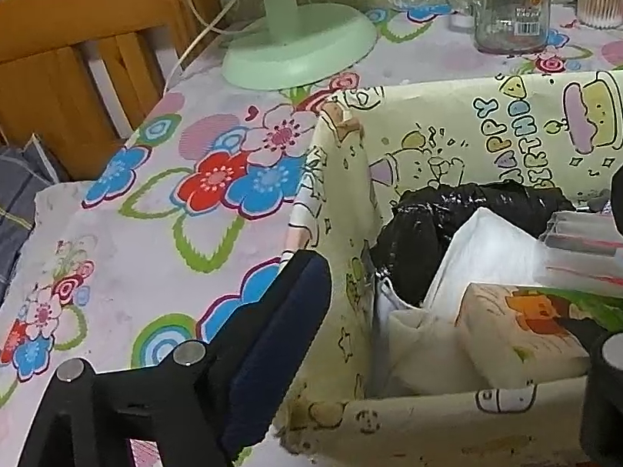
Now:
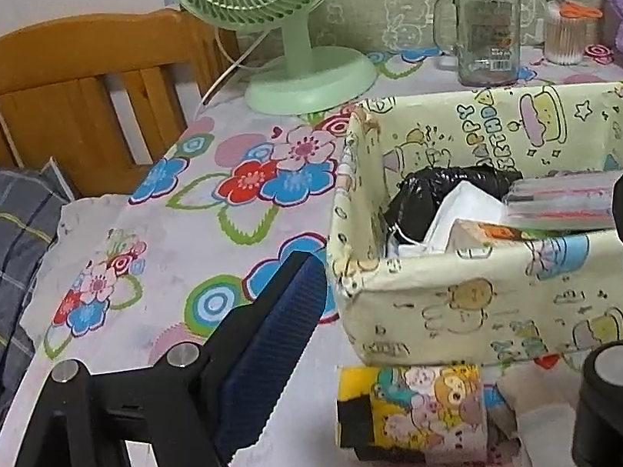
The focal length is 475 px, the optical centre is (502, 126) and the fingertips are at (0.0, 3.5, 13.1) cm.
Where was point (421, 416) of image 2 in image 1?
out of view
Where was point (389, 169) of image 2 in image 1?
[379, 183]
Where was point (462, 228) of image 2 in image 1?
[481, 303]
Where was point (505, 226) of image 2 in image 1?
[544, 292]
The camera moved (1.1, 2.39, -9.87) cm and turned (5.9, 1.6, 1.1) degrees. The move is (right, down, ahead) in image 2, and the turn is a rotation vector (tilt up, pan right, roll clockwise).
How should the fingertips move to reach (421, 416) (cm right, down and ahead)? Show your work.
In image 1: out of view, so can't triangulate
Estimated depth ≈ 19.6 cm
Right of the camera ≈ -3.9 cm
Down from the camera ≈ 14.1 cm
Offset = (right, down, depth) - fingertips = (-3.9, 14.1, 19.6) - (0.0, 3.5, 13.1) = (-3.9, 10.6, 6.5) cm
Between the fingers? no
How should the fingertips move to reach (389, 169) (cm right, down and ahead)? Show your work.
In image 1: (379, 183)
Lens distortion: small
Corrected for the turn = (379, 183) rotated by (-5.9, -1.6, -1.1) degrees = (364, 237)
Parallax in y = 237 - 169 = 68 px
Pixels from centre = 237 - 126 = 111 px
Depth = (focal length * move down - pixels from centre * move ahead) / parallax = (475 * 2.39 - 111 * (-9.87)) / 68 = (1135.25 - (-1095.57)) / 68 = 2230.82 / 68 = 32.8 cm
Right of the camera ≈ -8.0 cm
Down from the camera ≈ 3.1 cm
Offset = (right, down, depth) - fingertips = (-8.0, 3.1, 32.8) - (0.0, 3.5, 13.1) = (-8.0, -0.4, 19.7) cm
Between the fingers? no
